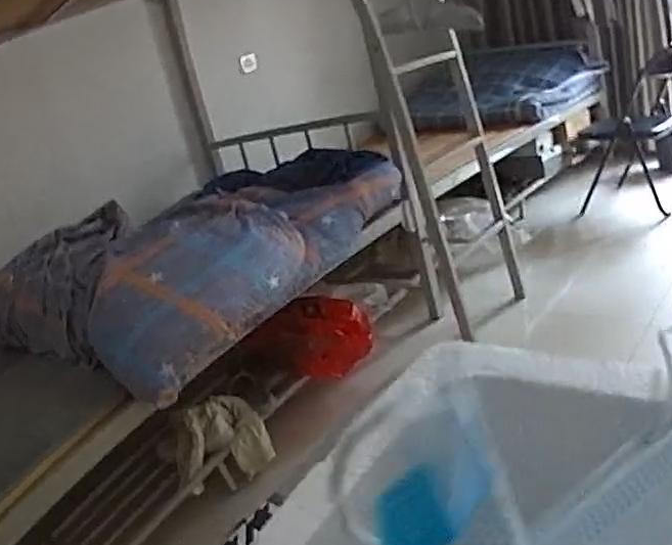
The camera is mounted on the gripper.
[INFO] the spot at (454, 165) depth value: 218 centimetres
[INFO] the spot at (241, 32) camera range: 268 centimetres
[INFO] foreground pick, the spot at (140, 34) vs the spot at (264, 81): the spot at (140, 34)
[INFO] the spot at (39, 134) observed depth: 208 centimetres
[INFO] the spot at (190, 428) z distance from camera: 160 centimetres
